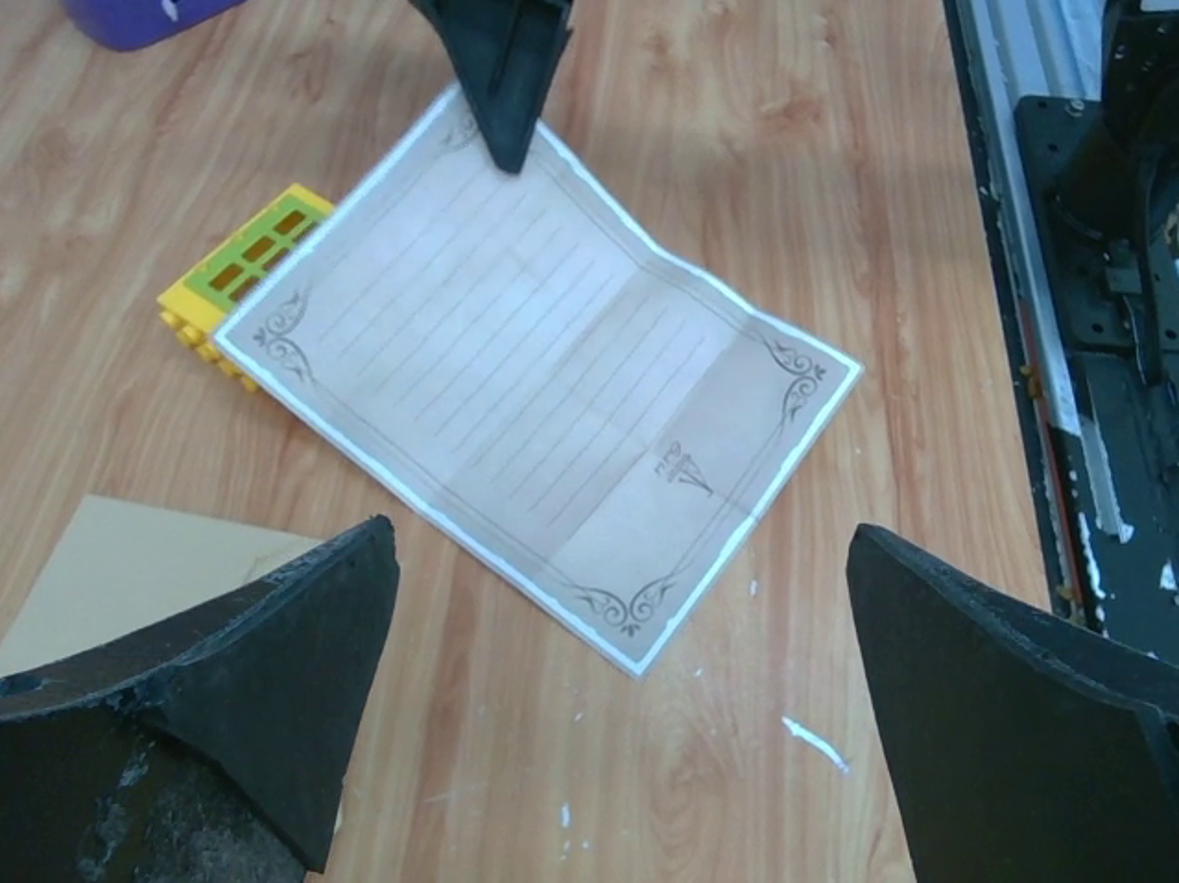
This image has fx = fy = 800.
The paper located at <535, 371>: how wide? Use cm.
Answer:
24.6 centimetres
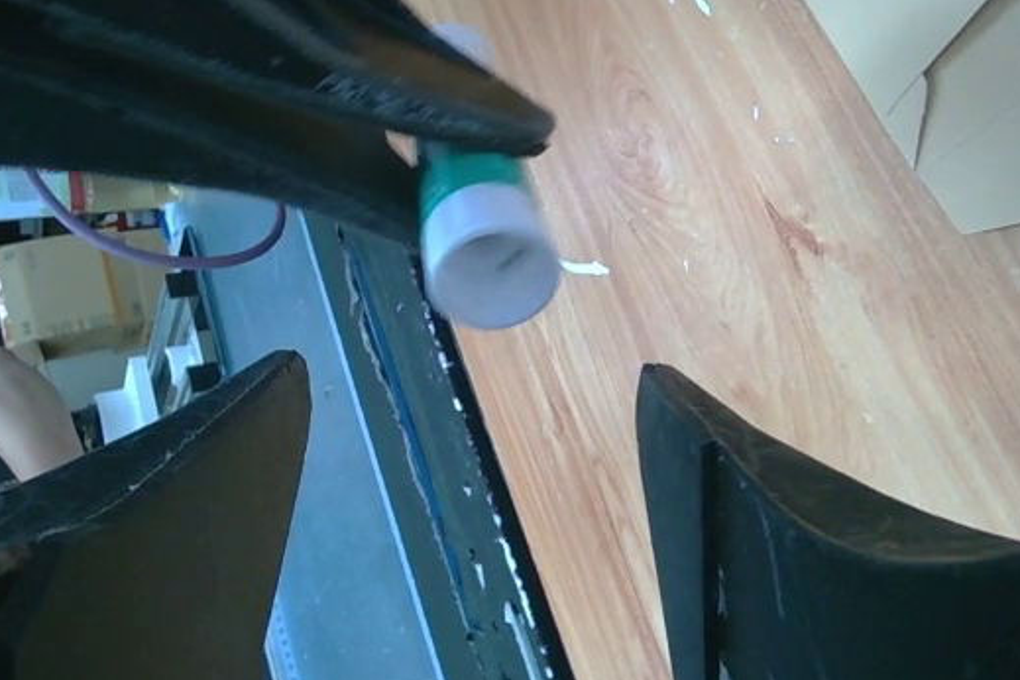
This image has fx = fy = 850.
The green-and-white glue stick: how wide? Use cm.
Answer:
1.9 centimetres
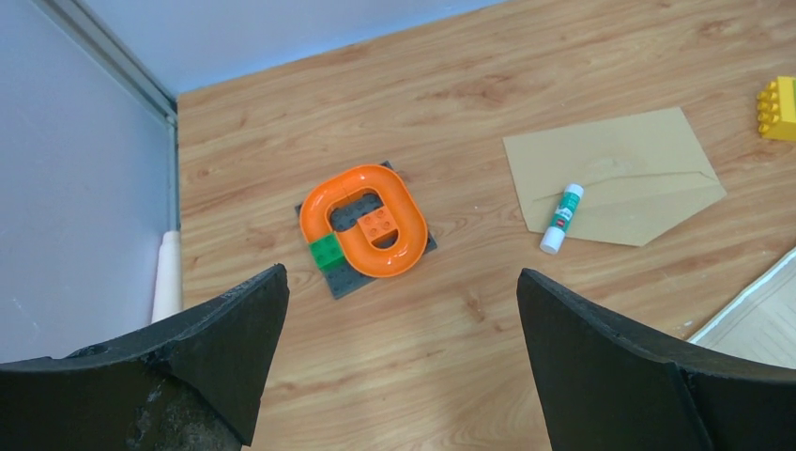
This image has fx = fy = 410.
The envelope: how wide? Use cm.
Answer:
22.0 centimetres
